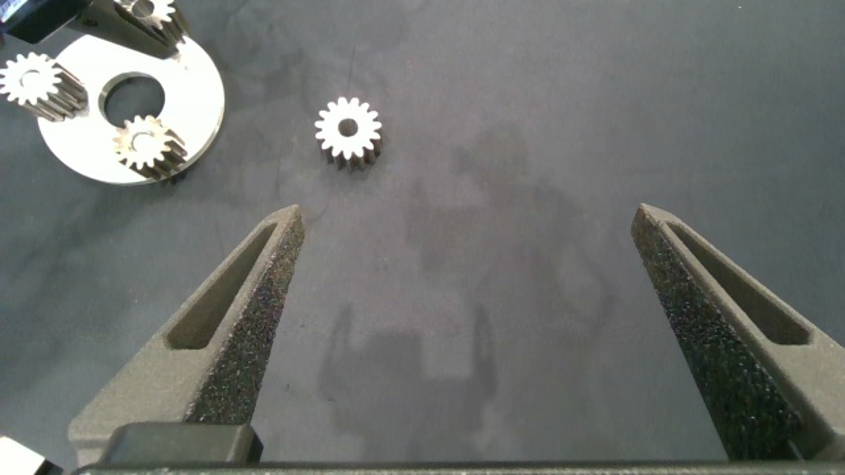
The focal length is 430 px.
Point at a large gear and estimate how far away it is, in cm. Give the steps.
Position in the image: (347, 136)
Endpoints: (348, 100), (348, 164)
Apparent size = 164 - 100 = 64 px
Real size ~ 5.1 cm
Depth = focal length * real size / apparent size = 430 * 5.1 / 64 = 34.3 cm
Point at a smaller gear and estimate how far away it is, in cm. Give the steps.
Position in the image: (151, 145)
Endpoints: (129, 168), (168, 128)
Apparent size = sqrt((168 - 129)**2 + (168 - 128)**2) = 56 px
Real size ~ 4.0 cm
Depth = focal length * real size / apparent size = 430 * 4.0 / 56 = 30.7 cm
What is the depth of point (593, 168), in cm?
36.9
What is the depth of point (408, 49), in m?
0.38
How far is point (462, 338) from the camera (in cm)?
33.2
